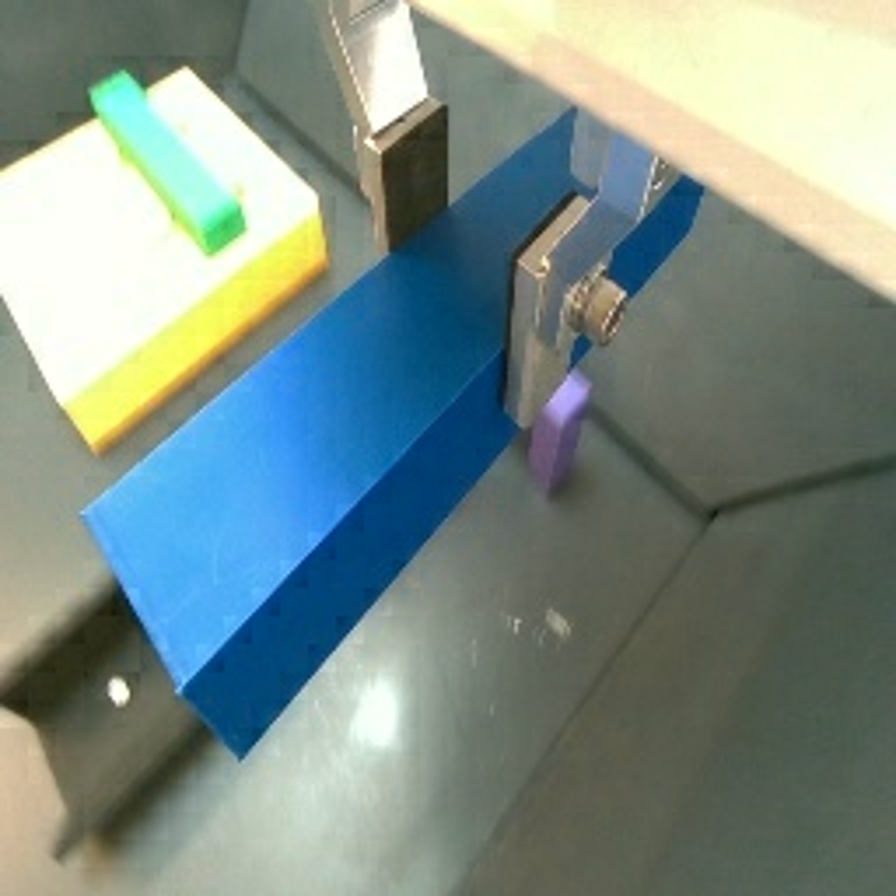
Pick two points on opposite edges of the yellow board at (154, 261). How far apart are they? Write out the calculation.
True span ≈ 23.8 cm
Edges: (56, 141), (225, 347)
Apparent span = sqrt((225 - 56)^2 + (347 - 141)^2) = 266 px
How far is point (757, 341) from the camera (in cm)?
36.1
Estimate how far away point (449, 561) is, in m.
0.383
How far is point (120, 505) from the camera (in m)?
0.102
